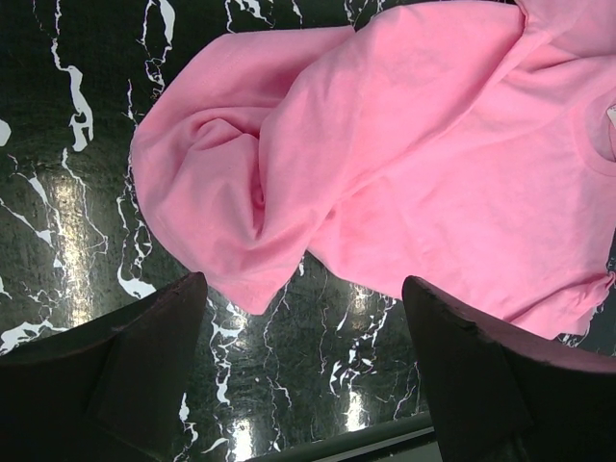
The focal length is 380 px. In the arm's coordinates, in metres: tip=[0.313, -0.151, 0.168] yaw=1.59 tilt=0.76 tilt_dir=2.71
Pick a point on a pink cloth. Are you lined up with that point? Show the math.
Pink cloth: pixel (430, 143)
Going straight down, the gripper lands at: (245, 235)
Gap right in the image ≈ 0.171 m
Gap up in the image ≈ 0.064 m
Image right, in the arm's axes = (cos(yaw), sin(yaw)) = (cos(1.59), sin(1.59)) = (-0.019, 1.000)
Image up, in the arm's axes = (-sin(yaw), cos(yaw)) = (-1.000, -0.019)
Move = gap right × image right + gap up × image up = 0.171 × (-0.019, 1.000) + 0.064 × (-1.000, -0.019) = (-0.067, 0.170) m
Target = tip + move = (0.313, -0.151) + (-0.067, 0.170) = (0.246, 0.019) m
Distance to move = √((-0.067)² + 0.170²) = 0.183 m
Lined up (within 0.02 m)? 0.183 ≥ 0.02, so no
